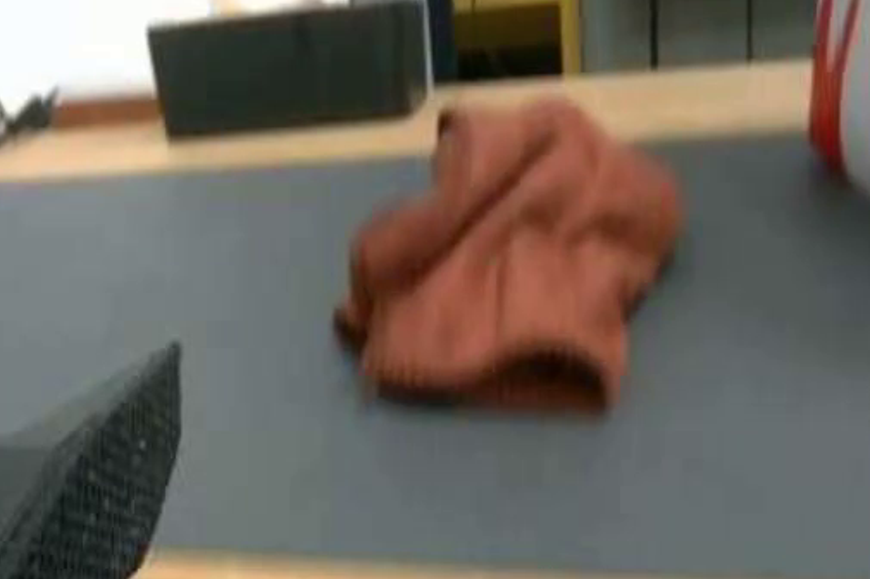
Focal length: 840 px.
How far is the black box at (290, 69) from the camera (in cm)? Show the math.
Actual span ≈ 23.9 cm
Edges: (156, 83), (425, 55)
Apparent span = sqrt((425 - 156)^2 + (83 - 55)^2) = 270 px
Depth = focal length * actual span / apparent span = 840 * 23.9 / 270 = 74.4 cm
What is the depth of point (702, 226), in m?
0.41
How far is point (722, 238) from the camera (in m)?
0.38
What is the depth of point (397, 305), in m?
0.28
